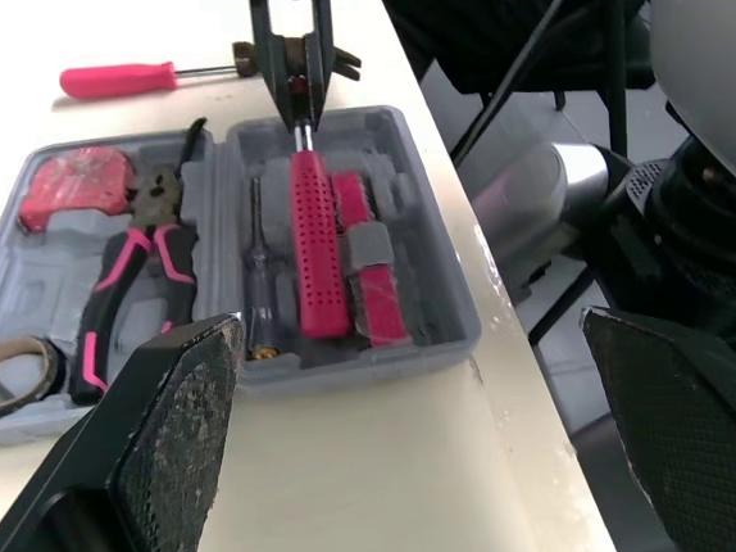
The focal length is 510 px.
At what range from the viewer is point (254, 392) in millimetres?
215

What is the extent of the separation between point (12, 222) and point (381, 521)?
0.251 m

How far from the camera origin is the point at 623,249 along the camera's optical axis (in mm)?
326

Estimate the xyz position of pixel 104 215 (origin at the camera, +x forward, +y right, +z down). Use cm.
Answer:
(28.3, -14.8, -3.4)

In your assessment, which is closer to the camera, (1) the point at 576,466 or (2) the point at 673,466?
(2) the point at 673,466

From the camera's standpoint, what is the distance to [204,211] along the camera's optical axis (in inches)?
10.82

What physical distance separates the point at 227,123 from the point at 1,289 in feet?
0.582

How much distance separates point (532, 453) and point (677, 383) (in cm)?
15.2

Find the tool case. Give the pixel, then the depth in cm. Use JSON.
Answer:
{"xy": [443, 284], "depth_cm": 25.1}

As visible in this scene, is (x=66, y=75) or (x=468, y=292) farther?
(x=66, y=75)

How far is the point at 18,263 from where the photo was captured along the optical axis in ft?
0.851

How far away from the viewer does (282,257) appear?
0.878 feet

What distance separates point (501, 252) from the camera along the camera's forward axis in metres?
0.445

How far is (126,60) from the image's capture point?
41.9cm

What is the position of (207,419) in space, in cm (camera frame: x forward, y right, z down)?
(8.0, -2.6, 2.3)

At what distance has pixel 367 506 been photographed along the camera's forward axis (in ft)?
0.648

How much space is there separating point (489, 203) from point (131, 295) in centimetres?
31.5

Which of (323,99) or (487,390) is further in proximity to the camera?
(323,99)
